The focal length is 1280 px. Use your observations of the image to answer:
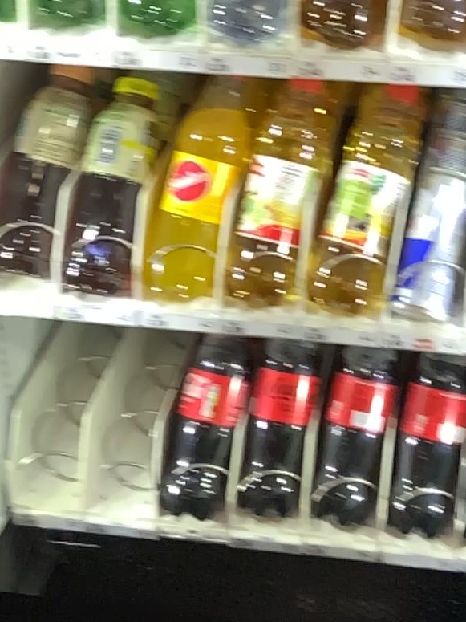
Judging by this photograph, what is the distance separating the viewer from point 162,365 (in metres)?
1.49

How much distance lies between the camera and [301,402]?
4.42 ft

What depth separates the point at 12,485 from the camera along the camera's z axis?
1.40 meters

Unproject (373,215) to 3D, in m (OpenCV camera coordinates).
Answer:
(0.13, -0.09, 1.20)

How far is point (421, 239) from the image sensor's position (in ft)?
3.92

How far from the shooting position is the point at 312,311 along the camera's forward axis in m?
1.23

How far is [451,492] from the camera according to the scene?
1398 millimetres

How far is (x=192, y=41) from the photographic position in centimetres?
110

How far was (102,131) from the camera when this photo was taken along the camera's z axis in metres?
1.26

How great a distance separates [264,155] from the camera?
1.23m
